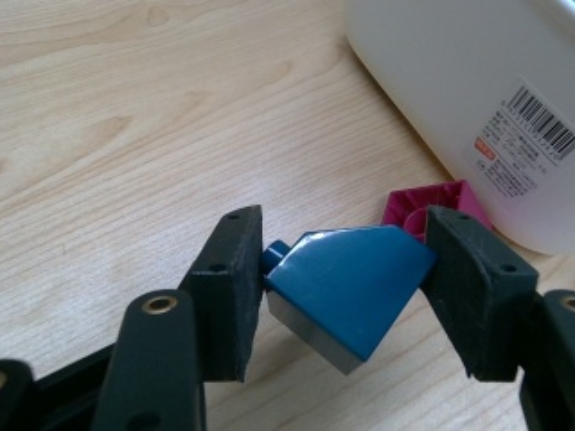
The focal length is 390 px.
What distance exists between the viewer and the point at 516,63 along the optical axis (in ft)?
0.373

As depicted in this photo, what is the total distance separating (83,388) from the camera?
65 mm

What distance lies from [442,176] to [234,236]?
0.125m

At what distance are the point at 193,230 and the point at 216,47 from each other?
10.2 centimetres

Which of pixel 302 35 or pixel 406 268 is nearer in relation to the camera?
pixel 406 268

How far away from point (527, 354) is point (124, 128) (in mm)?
164

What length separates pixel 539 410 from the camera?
2.45 inches

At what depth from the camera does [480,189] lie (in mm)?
148

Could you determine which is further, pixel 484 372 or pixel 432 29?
pixel 432 29

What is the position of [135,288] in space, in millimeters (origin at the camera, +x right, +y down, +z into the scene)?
(-53, 26, 139)

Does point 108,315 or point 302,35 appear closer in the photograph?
point 108,315

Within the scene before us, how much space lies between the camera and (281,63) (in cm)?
19.8

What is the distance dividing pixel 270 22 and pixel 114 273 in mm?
153

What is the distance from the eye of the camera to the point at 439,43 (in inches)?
5.44

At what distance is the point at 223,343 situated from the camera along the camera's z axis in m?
0.074

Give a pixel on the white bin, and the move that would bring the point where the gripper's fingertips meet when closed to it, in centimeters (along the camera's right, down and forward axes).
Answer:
(509, 99), offset (5.6, -4.5, 0.8)

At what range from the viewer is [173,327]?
6.3 centimetres

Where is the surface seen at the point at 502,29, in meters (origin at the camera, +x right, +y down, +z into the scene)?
(0.065, -0.056, 0.114)

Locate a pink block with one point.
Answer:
[432,198]

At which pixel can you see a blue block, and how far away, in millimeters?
(347, 291), 86 millimeters
